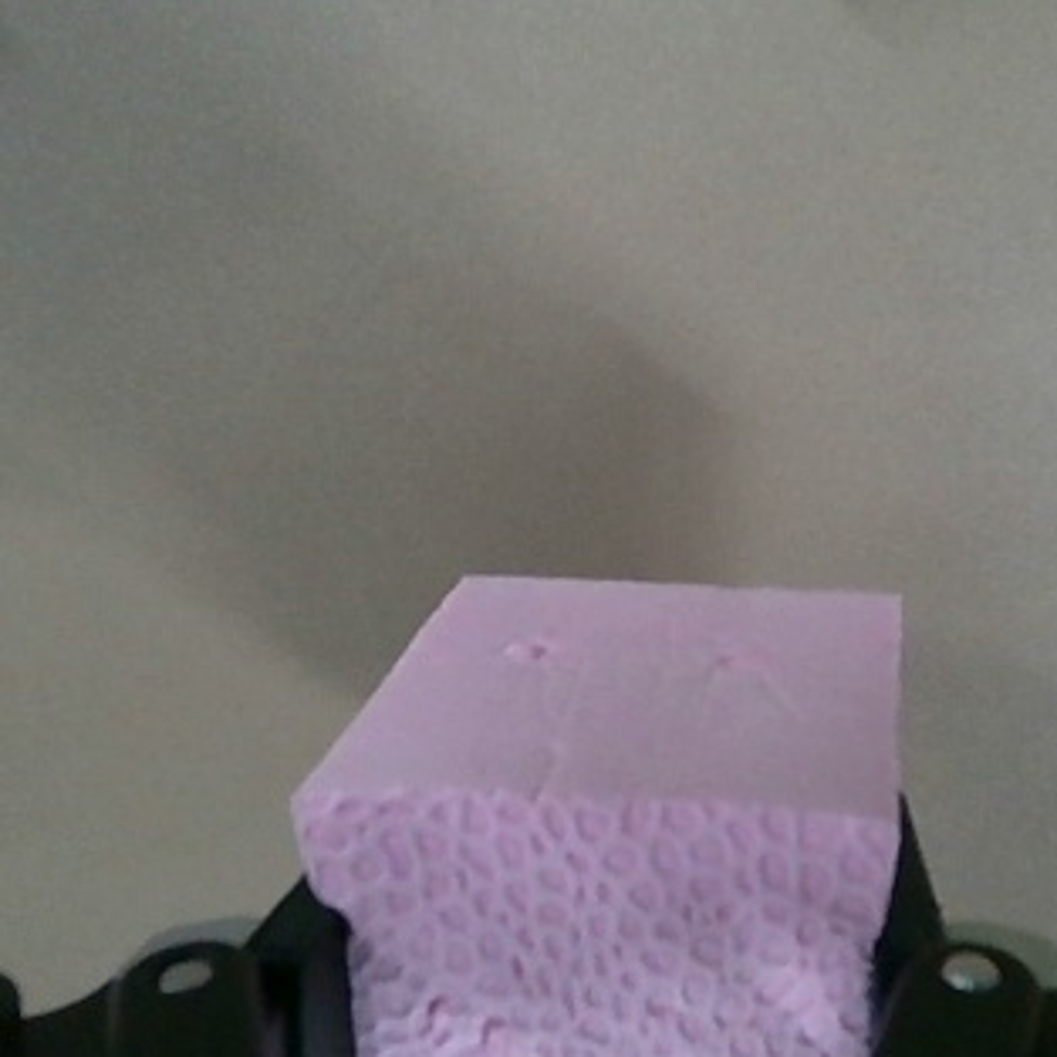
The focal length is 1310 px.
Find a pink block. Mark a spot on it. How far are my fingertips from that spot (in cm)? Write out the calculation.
Where the fingertips would meet: pixel (631, 904), depth: about 16.4 cm
Pink block: pixel (602, 825), depth: about 12.2 cm
Forward = object depth - fingertip depth = 12.2 - 16.4 = -4.2 cm
Right of the fingertips: about 0.0 cm
Down from the fingertips: about -2.3 cm
Distance = sqrt(forward^2 + right^2 + down^2) = sqrt((-4.2)^2 + 0.0^2 + (-2.3)^2) = 4.8 cm
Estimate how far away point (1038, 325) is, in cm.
22.4
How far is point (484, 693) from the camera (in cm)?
14.2
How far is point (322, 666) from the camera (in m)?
0.24
